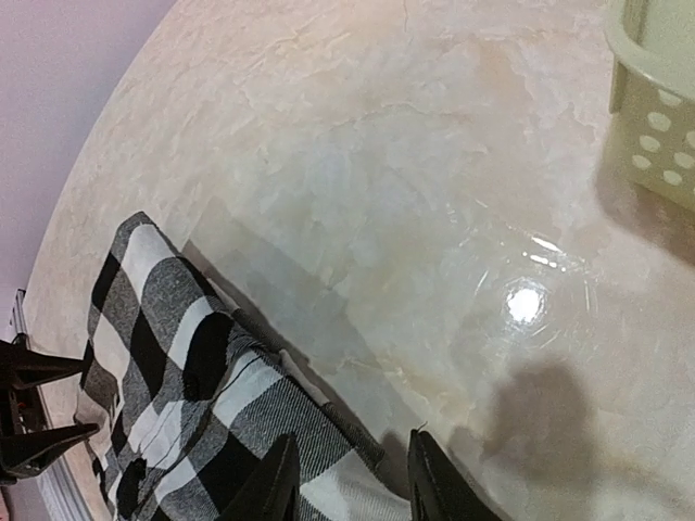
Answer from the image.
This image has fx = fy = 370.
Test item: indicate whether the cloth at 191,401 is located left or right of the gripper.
Left

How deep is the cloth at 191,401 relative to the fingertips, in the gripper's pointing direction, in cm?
4.7 cm

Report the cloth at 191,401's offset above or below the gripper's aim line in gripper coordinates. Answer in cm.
3.4 cm down

